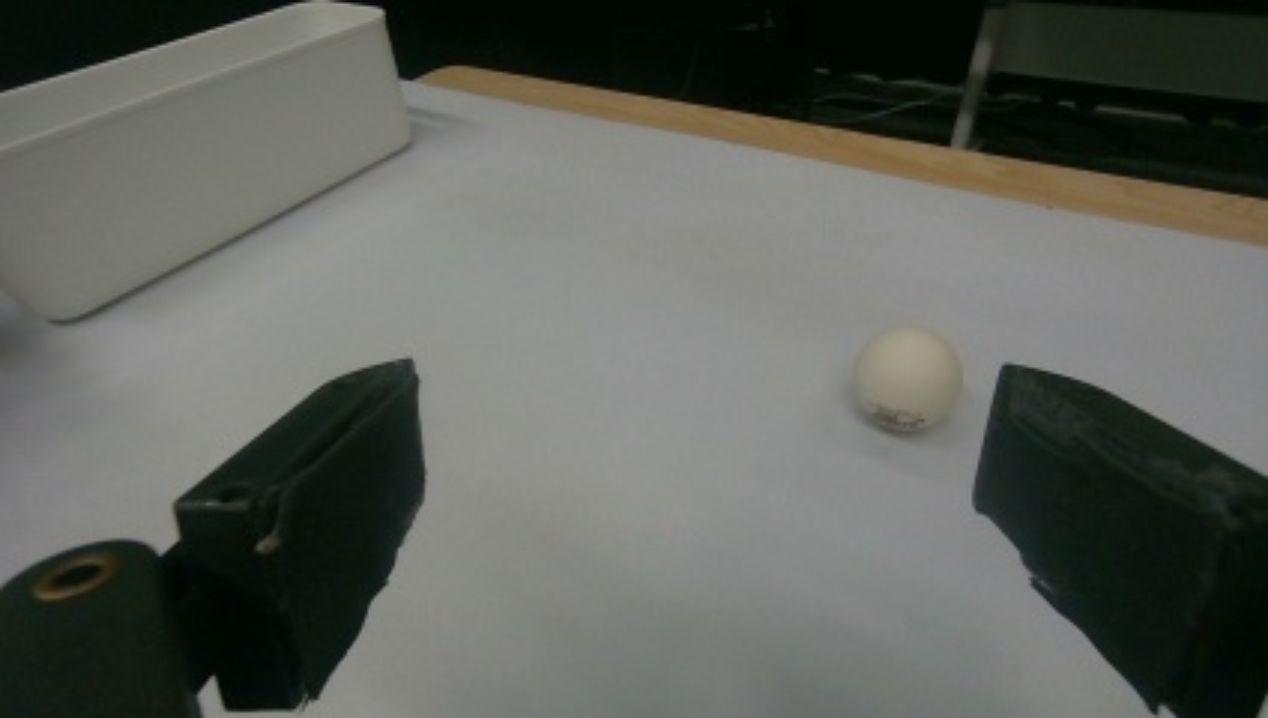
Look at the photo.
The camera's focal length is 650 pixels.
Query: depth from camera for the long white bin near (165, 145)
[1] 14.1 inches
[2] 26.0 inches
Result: 1
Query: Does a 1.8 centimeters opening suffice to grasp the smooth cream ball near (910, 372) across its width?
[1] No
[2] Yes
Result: 1
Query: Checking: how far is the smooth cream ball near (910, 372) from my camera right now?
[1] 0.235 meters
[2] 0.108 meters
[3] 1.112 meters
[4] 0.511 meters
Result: 1
